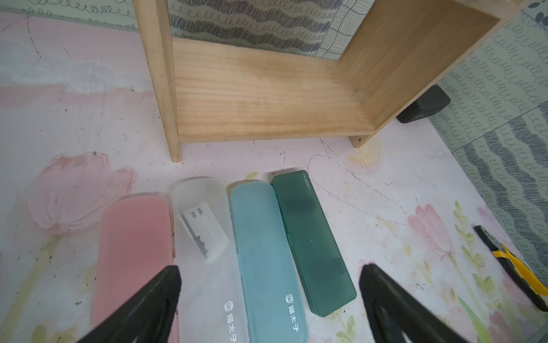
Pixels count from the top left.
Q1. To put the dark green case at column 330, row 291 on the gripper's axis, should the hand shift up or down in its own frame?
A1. Down.

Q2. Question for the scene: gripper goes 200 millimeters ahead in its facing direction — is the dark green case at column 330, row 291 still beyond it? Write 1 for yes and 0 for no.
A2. 0

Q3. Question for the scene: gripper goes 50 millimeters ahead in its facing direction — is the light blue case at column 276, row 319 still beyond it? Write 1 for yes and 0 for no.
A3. 1

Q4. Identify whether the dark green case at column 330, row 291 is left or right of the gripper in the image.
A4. Right.

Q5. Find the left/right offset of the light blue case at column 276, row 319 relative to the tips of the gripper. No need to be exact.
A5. 8 millimeters to the right.

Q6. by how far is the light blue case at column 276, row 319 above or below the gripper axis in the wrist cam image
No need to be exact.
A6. 181 millimeters down.

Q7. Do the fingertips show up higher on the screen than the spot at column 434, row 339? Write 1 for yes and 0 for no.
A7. 1.

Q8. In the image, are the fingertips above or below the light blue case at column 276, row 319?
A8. Above.

